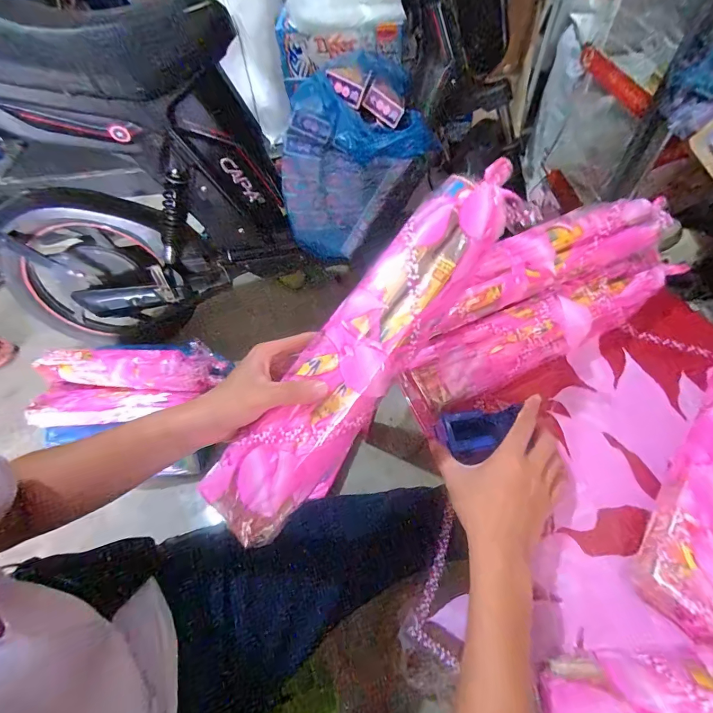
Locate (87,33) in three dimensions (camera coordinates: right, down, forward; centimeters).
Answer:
(-44.0, -52.8, 62.7)

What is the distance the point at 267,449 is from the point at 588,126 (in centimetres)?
137.4

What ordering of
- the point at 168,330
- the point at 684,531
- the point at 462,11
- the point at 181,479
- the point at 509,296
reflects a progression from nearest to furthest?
1. the point at 684,531
2. the point at 509,296
3. the point at 462,11
4. the point at 181,479
5. the point at 168,330

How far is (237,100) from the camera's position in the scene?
852mm

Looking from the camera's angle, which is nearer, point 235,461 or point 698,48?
point 235,461

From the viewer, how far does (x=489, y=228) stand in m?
0.345

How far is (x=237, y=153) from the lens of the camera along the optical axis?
814mm

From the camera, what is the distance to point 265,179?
2.828ft

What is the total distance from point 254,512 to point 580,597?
1.091 ft

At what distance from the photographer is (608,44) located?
3.723ft

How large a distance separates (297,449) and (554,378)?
0.367 metres

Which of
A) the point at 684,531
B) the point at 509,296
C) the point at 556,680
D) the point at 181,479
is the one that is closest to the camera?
the point at 556,680

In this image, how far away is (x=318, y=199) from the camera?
35.10 inches

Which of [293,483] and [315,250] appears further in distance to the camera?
[315,250]

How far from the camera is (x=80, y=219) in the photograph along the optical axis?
0.893m

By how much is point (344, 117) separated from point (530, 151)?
119.5 centimetres

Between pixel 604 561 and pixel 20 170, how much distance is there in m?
2.144

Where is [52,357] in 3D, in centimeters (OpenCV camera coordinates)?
(-70.8, 0.3, 89.3)

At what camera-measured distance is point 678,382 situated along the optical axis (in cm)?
50.5

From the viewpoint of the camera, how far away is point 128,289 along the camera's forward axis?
0.972m

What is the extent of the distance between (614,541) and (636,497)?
0.063 m

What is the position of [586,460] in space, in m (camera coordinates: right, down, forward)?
(0.278, 0.125, 0.464)

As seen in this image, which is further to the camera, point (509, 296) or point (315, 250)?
point (315, 250)
